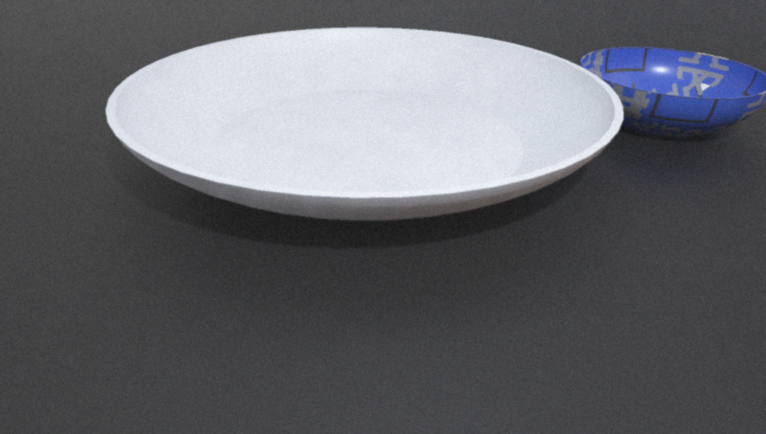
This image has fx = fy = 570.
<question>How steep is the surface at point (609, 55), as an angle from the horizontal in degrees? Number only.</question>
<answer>83</answer>
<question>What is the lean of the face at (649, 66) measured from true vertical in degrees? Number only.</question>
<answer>25</answer>
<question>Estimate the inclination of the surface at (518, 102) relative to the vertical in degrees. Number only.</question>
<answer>60</answer>
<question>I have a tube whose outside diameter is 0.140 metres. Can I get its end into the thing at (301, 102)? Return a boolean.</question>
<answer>True</answer>
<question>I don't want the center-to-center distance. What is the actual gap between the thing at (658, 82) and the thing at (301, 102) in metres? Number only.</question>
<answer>0.005</answer>
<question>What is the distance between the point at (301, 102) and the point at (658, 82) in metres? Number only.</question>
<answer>0.233</answer>
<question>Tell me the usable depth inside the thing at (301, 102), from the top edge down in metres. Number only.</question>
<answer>0.031</answer>
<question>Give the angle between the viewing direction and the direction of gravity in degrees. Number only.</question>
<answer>59</answer>
